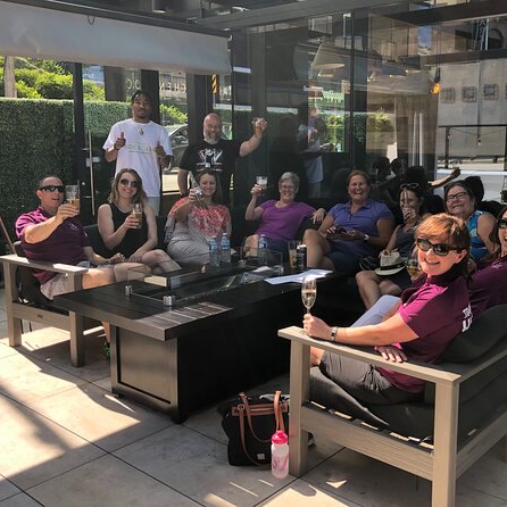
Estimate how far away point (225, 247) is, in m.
4.504
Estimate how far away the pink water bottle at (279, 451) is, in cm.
272.5
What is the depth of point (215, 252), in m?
4.301
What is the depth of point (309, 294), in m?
2.814
